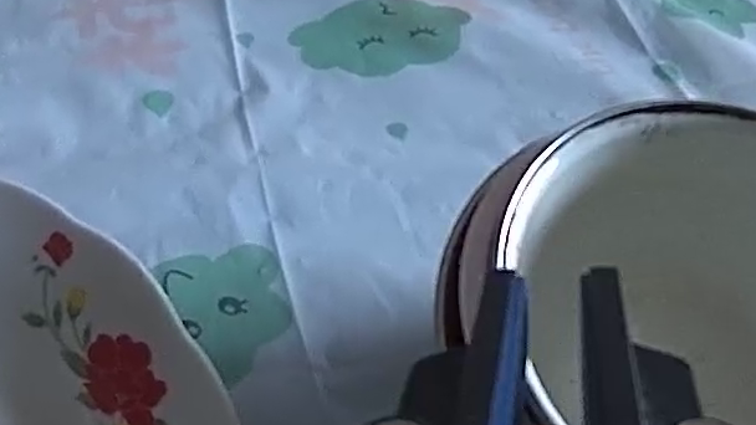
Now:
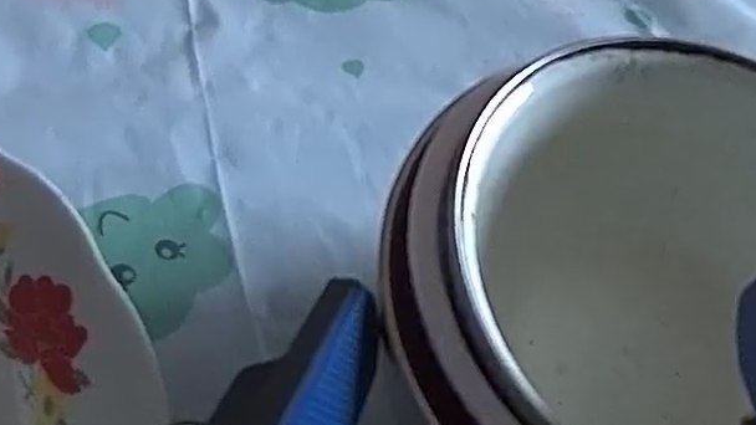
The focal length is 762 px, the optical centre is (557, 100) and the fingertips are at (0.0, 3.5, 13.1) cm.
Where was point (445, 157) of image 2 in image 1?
[491, 218]
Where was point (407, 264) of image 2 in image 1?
[459, 316]
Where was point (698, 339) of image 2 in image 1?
[735, 372]
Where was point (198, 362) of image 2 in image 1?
[268, 410]
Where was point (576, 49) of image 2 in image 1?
[605, 115]
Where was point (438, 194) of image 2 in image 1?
[485, 252]
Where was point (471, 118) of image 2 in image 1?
[513, 181]
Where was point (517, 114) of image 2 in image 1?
[554, 178]
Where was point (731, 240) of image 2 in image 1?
out of view
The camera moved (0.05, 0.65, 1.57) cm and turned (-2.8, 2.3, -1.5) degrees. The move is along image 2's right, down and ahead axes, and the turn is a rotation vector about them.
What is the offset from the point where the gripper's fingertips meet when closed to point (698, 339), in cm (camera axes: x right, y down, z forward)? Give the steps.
In image 1: (735, 372)
Lens distortion: too large to triangulate
Depth by eye ~ 16.8 cm
Right of the camera ~ 3.3 cm
Down from the camera ~ 5.5 cm
Offset = (right, down, depth) - fingertips = (3.3, 5.5, 16.8) - (0.0, 3.5, 13.1) = (3.3, 2.0, 3.7) cm
Would the fingertips close on that exact spot? no
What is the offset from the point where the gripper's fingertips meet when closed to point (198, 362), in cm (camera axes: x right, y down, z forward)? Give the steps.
In image 1: (268, 410)
Lens distortion: too large to triangulate
Depth by eye ~ 15.6 cm
Right of the camera ~ -8.4 cm
Down from the camera ~ 6.1 cm
Offset = (right, down, depth) - fingertips = (-8.4, 6.1, 15.6) - (0.0, 3.5, 13.1) = (-8.4, 2.6, 2.5) cm
Would the fingertips close on that exact spot? no
